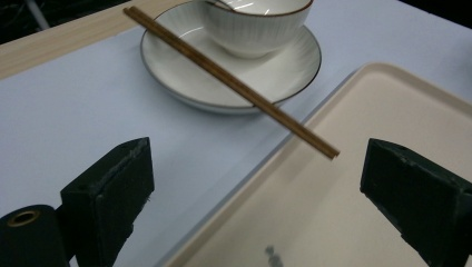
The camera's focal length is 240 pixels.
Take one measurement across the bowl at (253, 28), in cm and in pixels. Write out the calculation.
Actual span ~ 9.0 cm
Opposite edges: (206, 28), (301, 28)
Apparent span = 301 - 206 = 95 px
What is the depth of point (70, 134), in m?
0.205
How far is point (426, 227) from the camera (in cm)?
6.8
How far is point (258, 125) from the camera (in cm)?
22.8
